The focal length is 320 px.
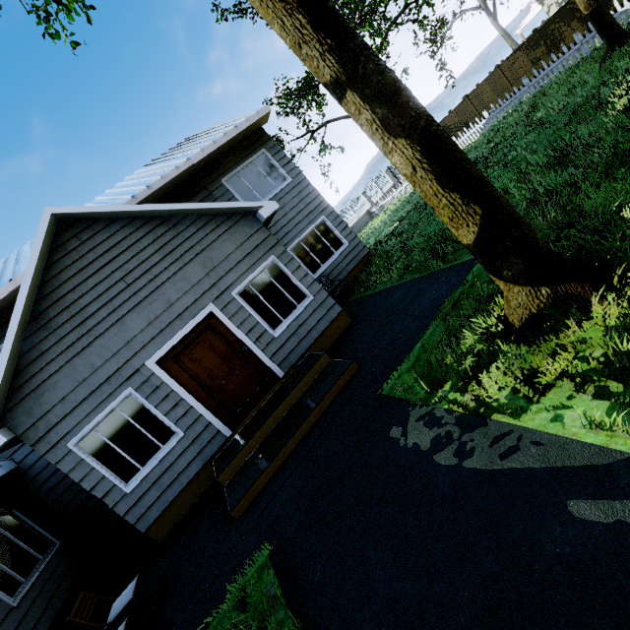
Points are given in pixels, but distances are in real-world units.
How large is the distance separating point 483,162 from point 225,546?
12613mm

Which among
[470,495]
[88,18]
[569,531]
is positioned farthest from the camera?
[88,18]

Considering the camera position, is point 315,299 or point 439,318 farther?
point 315,299

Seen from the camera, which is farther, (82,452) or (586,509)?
(82,452)

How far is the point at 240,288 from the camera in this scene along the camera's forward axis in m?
6.99

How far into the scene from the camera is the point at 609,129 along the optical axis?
5145mm

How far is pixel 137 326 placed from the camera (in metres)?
6.19

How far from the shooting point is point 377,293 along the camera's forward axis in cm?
827

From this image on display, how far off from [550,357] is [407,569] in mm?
2113

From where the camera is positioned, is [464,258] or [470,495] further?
[464,258]

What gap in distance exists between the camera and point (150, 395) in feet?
20.1

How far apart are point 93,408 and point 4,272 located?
6705 mm

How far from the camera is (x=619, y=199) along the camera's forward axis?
3.44 m

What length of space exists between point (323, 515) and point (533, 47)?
30.8 meters

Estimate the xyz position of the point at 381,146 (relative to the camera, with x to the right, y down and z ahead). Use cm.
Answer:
(63, -160, 299)

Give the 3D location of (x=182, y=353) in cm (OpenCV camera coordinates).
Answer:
(-273, 80, 649)

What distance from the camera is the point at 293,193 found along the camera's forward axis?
36.1 ft

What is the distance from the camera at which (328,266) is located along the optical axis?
36.6 ft

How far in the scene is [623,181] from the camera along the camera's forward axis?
148 inches

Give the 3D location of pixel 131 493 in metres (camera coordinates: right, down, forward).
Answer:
(-3.41, 3.31, 5.84)

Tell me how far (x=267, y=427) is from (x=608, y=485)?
495 cm

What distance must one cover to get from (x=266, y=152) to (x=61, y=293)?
781 cm

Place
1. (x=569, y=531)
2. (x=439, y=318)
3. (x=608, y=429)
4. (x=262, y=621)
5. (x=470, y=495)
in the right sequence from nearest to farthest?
1. (x=569, y=531)
2. (x=608, y=429)
3. (x=470, y=495)
4. (x=262, y=621)
5. (x=439, y=318)
